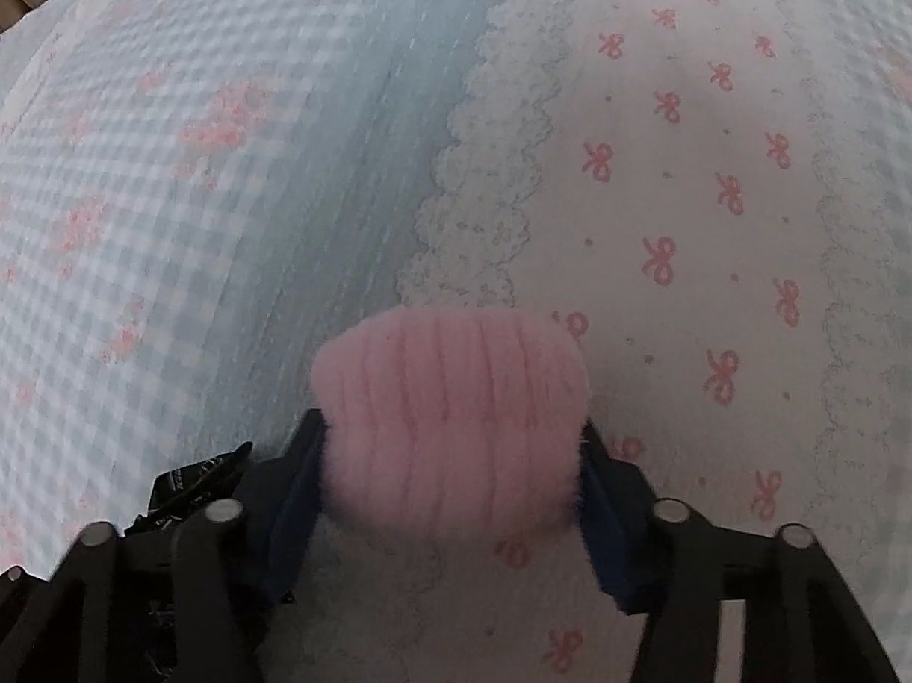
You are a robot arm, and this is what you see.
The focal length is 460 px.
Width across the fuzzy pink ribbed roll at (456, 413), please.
Approximately 5.7 cm

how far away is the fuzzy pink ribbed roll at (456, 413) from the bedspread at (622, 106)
Approximately 11.7 cm

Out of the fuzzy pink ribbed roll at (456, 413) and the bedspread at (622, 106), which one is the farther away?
The bedspread

